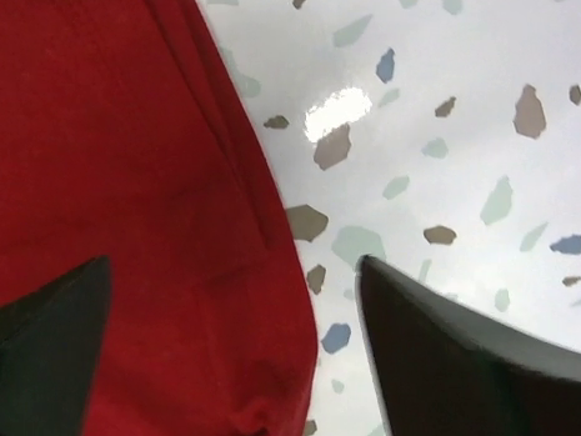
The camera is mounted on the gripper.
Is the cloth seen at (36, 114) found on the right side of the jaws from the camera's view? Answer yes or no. No
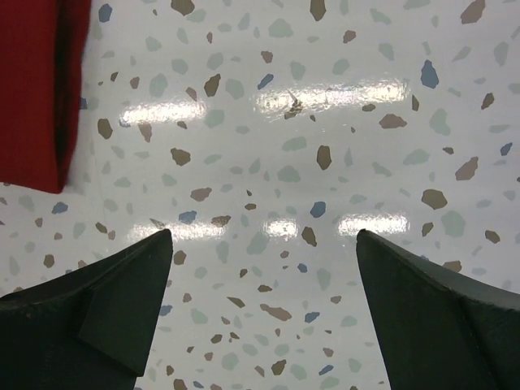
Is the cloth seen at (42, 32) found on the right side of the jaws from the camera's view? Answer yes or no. No
